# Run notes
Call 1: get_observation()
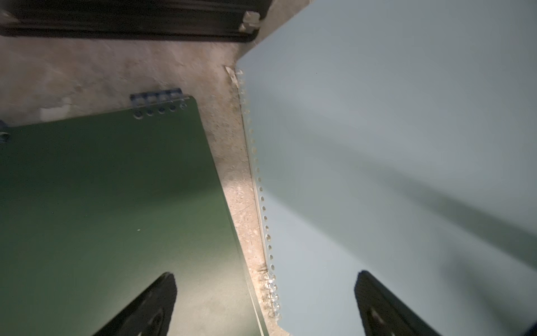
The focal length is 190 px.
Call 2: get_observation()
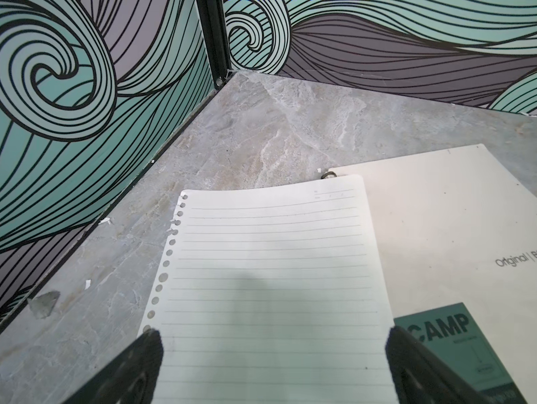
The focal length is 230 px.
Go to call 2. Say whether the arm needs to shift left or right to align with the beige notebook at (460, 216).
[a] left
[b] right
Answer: b
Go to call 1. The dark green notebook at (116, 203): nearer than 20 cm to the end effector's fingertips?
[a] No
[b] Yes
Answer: b
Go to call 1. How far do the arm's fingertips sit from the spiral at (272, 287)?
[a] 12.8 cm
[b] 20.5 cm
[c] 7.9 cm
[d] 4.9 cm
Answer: a
